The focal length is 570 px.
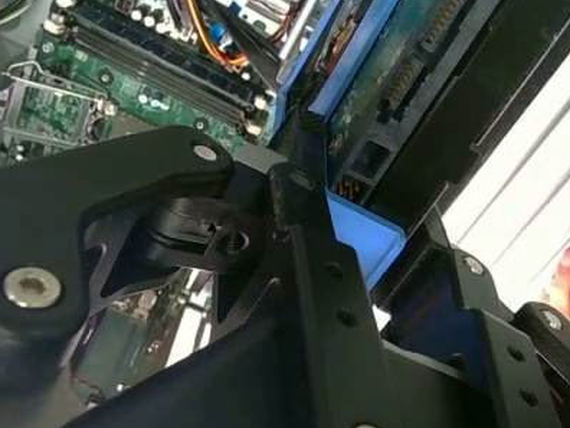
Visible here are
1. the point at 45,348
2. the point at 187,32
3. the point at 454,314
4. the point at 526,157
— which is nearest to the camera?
the point at 45,348

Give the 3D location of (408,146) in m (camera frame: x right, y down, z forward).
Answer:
(0.028, -0.015, 0.127)

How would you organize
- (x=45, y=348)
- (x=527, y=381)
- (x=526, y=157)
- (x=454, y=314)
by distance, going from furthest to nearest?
(x=526, y=157) > (x=454, y=314) > (x=527, y=381) > (x=45, y=348)

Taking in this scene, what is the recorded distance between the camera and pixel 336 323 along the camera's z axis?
0.082m

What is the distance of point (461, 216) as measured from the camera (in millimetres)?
477

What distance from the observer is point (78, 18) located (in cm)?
38.5

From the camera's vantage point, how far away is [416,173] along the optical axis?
0.424ft

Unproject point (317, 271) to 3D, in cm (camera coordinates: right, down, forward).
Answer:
(0.5, 0.9, 9.0)

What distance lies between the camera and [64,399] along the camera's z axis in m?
0.072

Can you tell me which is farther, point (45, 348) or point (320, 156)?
point (320, 156)

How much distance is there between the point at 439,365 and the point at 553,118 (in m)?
0.389

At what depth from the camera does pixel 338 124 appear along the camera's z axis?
0.150m

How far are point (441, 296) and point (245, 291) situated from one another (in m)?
0.042

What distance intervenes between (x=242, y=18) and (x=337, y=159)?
238 millimetres

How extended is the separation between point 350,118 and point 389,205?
0.97 inches

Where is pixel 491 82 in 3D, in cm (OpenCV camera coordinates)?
(4.3, -2.7, 11.6)

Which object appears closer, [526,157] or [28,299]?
[28,299]

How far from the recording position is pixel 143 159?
103mm

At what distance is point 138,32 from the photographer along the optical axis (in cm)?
39.3

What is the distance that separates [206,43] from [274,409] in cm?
31.3

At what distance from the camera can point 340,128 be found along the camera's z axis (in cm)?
14.7

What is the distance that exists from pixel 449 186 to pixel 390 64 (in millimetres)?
31

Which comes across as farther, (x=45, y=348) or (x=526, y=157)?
(x=526, y=157)
